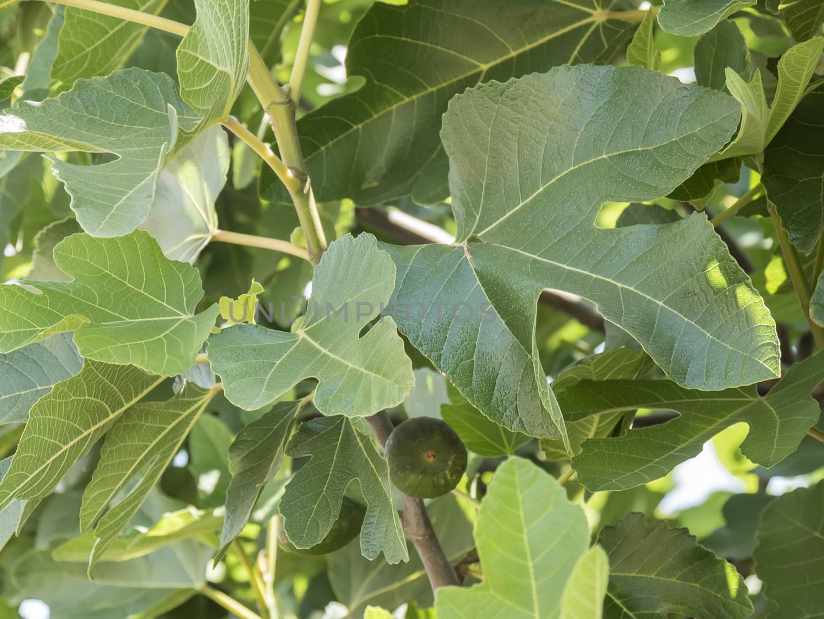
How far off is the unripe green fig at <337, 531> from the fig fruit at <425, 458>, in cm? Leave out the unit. 10.4
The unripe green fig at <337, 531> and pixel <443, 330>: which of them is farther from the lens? unripe green fig at <337, 531>
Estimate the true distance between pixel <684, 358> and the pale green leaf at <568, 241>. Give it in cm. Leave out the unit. 8.3
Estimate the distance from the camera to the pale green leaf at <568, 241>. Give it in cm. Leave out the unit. 66.8
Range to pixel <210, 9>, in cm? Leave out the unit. 61.9
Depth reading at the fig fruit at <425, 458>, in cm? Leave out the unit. 71.0
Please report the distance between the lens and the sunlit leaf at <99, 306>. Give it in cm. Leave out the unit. 66.2
